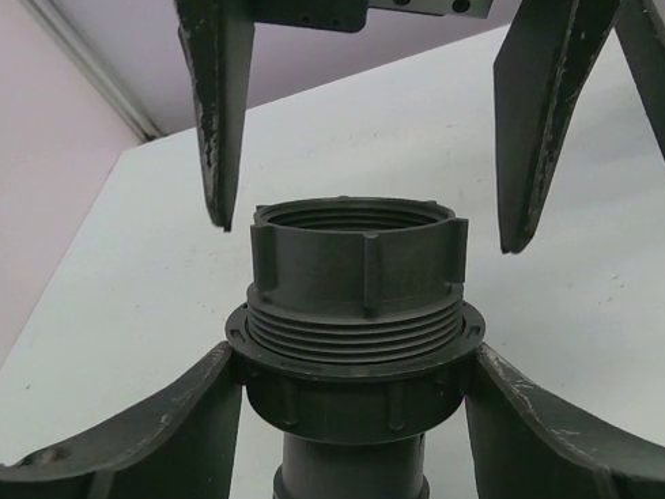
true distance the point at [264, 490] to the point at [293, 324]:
30cm.
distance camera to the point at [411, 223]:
15cm.
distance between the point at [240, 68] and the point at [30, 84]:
70cm.
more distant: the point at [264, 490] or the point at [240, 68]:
The point at [264, 490].
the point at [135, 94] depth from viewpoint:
87cm.
